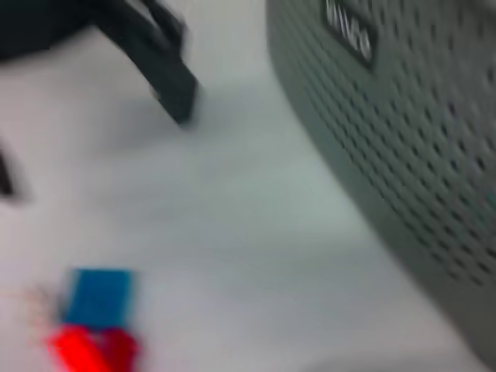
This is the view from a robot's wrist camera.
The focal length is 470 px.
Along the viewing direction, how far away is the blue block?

24.4 centimetres.

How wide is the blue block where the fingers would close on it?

2.9 centimetres.

